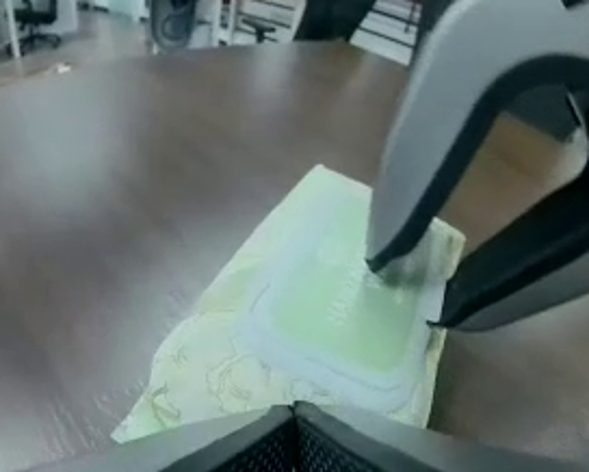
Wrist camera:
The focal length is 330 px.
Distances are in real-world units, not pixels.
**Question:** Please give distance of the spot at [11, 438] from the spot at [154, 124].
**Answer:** Around 31.0 cm.

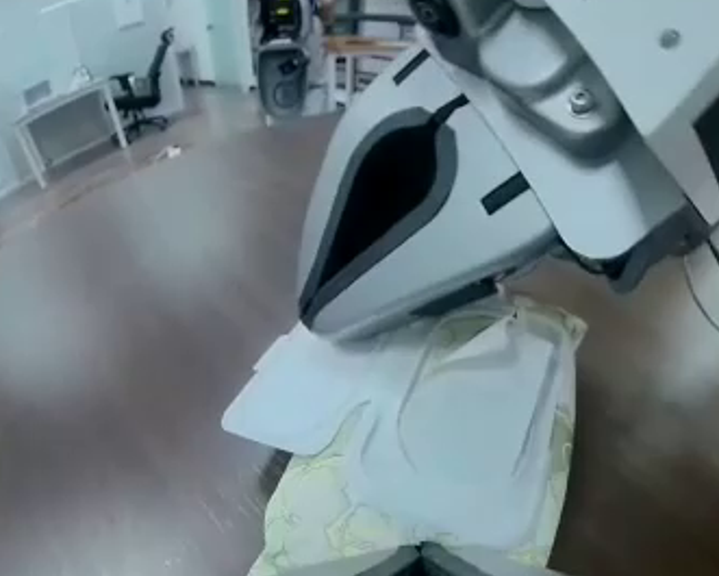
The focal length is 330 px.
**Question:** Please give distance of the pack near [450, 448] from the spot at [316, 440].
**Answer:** Around 4.7 cm.

